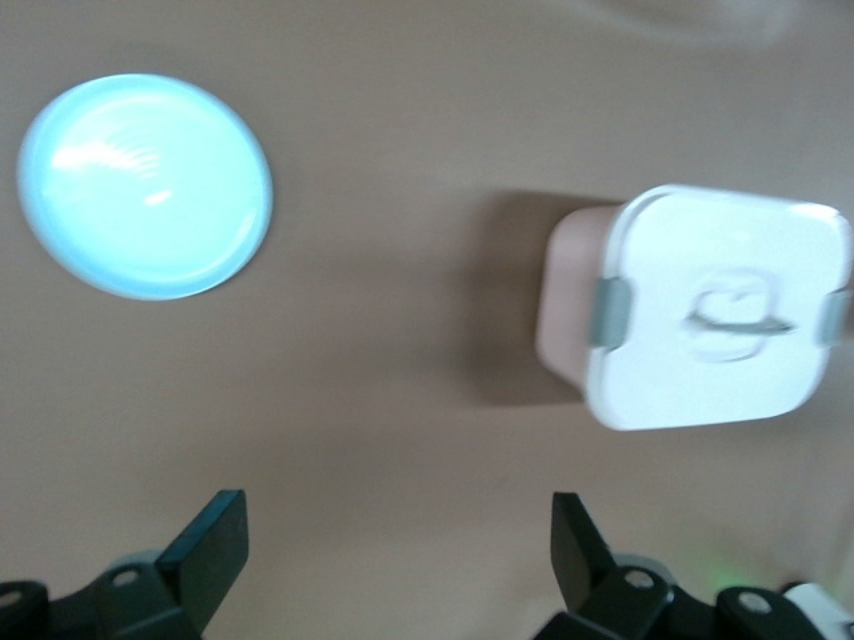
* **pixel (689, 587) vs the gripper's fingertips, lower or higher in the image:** lower
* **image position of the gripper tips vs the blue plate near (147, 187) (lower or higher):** lower
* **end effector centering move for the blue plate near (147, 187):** 23.6 centimeters to the left, 15.7 centimeters up
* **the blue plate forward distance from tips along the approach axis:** 29.6 centimeters
